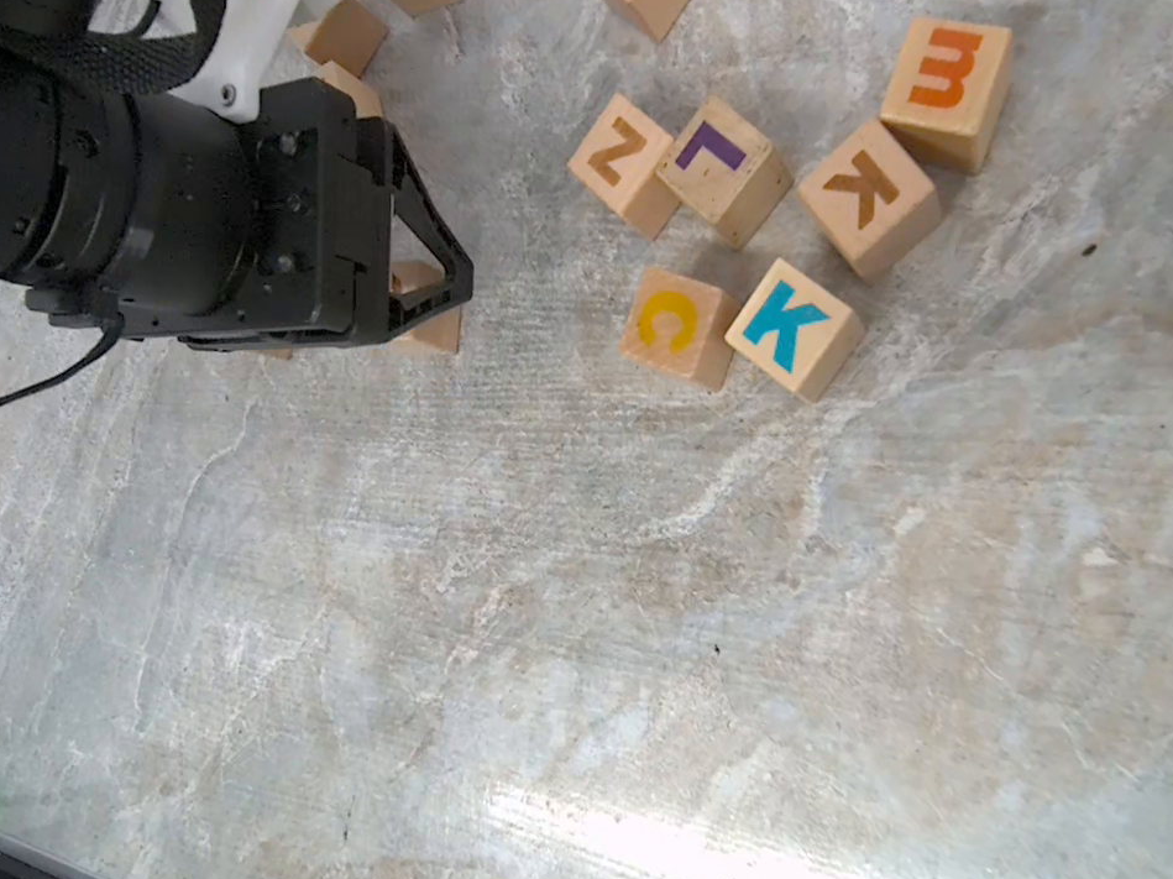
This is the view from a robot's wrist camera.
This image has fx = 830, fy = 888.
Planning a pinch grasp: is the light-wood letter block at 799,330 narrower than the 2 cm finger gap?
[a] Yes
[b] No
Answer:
b
